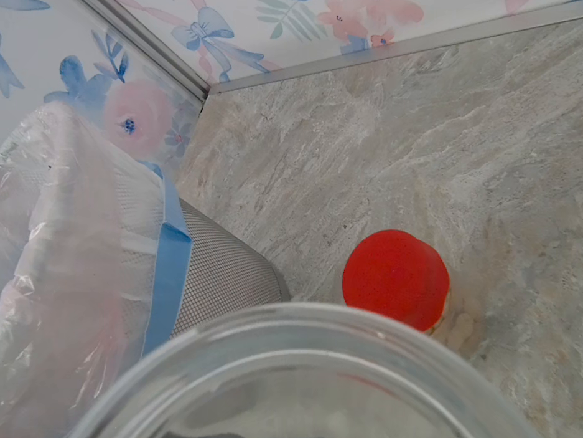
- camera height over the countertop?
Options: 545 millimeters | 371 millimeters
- 371 millimeters
